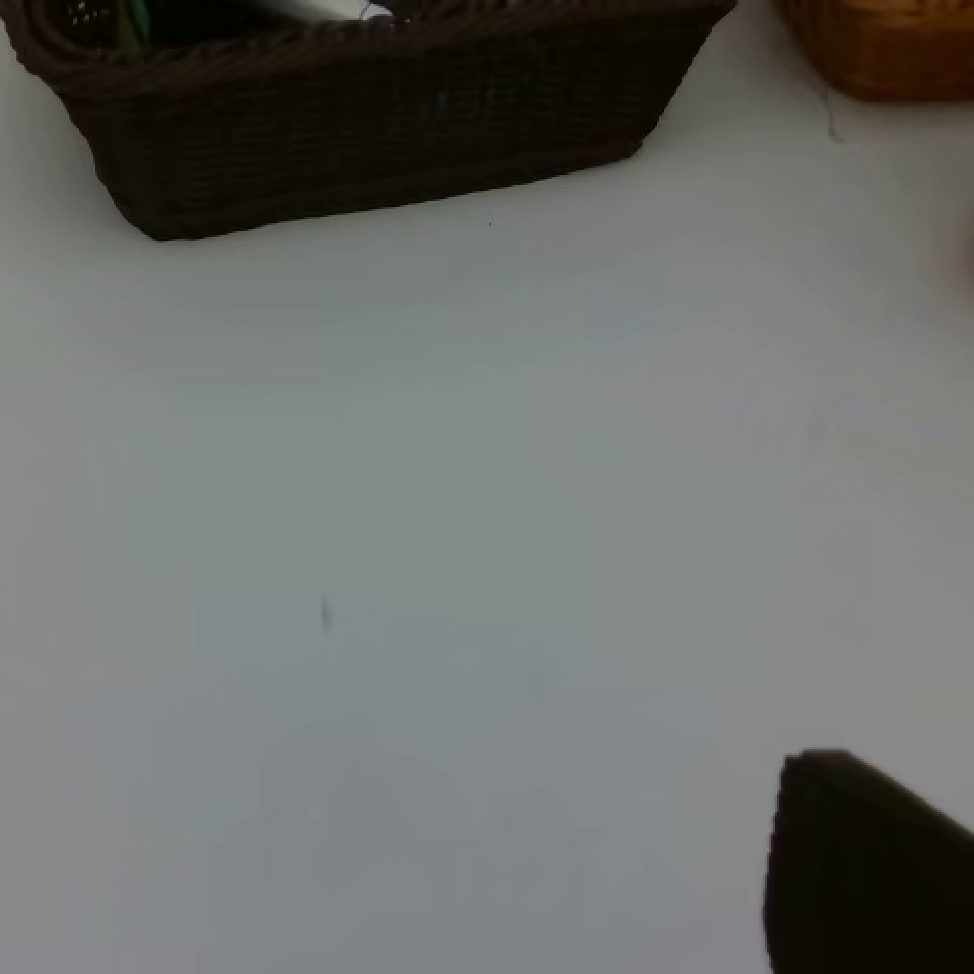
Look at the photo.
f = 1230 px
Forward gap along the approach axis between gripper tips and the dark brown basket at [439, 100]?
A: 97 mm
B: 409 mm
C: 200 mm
B
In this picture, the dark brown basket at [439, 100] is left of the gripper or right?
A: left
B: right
B
